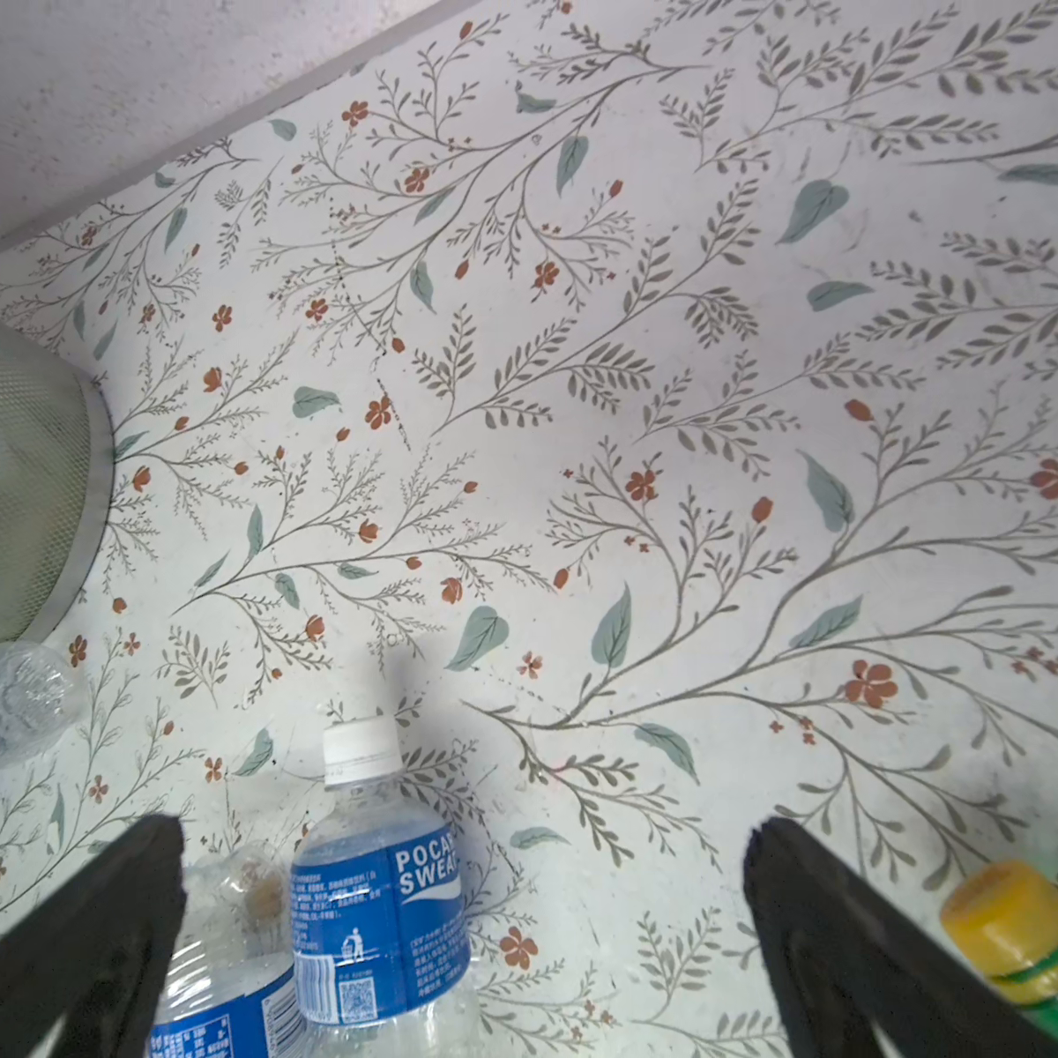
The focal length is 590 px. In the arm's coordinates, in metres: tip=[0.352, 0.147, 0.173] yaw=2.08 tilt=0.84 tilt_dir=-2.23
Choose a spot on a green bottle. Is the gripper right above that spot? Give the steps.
Green bottle: at (1022, 924)
Spot straight below the gripper: (633, 768)
Gap right in the image ≈ 0.104 m
Gap up in the image ≈ -0.029 m
Image right, in the arm's axes = (cos(yaw), sin(yaw)) = (cos(2.08), sin(2.08)) = (-0.487, 0.873)
Image up, in the arm's axes = (-sin(yaw), cos(yaw)) = (-0.873, -0.487)
Move = gap right · image right + gap up · image up = 0.104 · (-0.487, 0.873) + (-0.029) · (-0.873, -0.487) = (-0.025, 0.105) m
Target = tip + move = (0.352, 0.147) + (-0.025, 0.105) = (0.327, 0.252) m
Length of the move = √((-0.025)² + 0.105²) = 0.108 m
Lined up (within 0.02 m)? 0.108 ≥ 0.02, so no
